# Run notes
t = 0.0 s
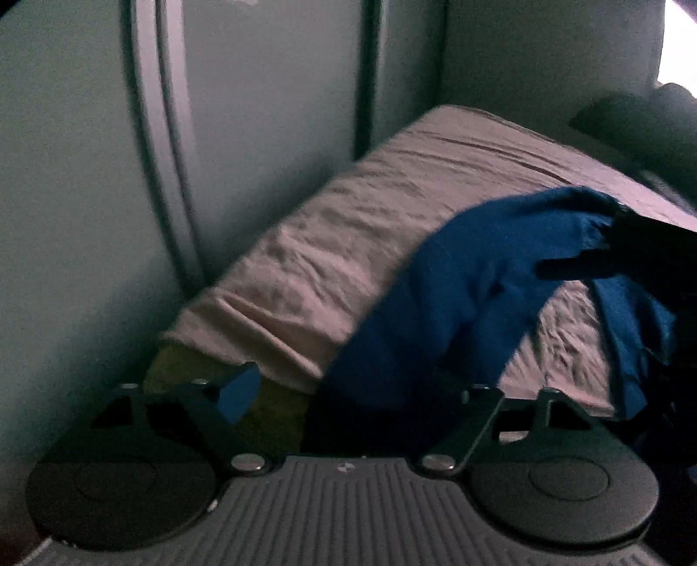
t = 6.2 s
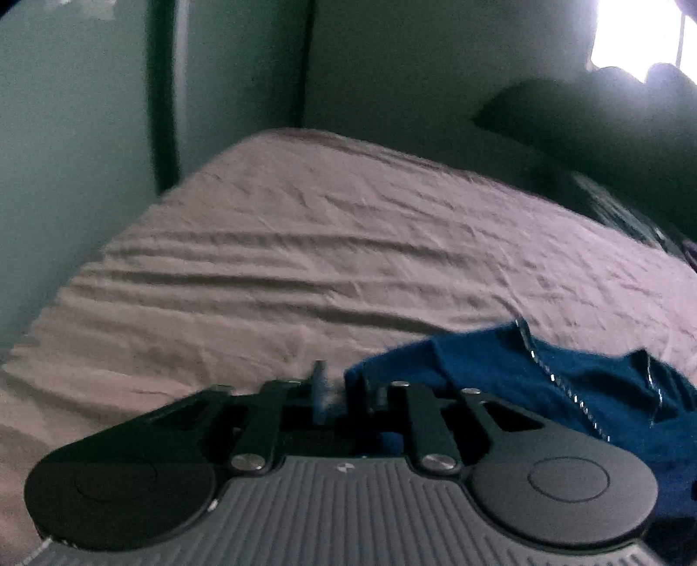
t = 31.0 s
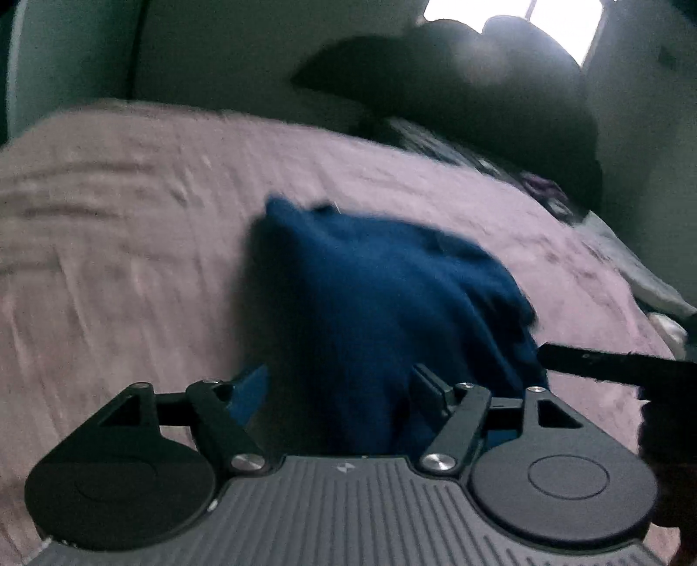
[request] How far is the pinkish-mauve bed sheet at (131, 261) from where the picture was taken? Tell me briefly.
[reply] The camera is 20.4 cm from the pinkish-mauve bed sheet at (131, 261).
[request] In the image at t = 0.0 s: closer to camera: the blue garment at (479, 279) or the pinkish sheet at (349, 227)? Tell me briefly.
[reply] Pretty sure it's the blue garment.
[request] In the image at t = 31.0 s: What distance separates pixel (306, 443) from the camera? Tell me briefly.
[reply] Roughly 15.7 cm.
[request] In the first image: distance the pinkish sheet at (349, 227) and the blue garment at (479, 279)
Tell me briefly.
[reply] approx 13.0 cm
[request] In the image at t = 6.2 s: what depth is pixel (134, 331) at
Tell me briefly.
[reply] Looks like 18.1 cm.
